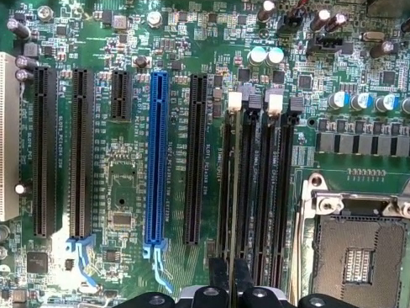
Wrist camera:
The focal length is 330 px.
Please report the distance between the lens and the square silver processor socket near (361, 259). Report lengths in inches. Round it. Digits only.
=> 7
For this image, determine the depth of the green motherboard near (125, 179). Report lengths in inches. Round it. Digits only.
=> 7
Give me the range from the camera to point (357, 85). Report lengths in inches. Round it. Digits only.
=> 7
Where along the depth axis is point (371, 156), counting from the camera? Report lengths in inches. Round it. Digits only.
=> 7
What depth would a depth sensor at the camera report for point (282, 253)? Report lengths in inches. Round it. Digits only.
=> 7
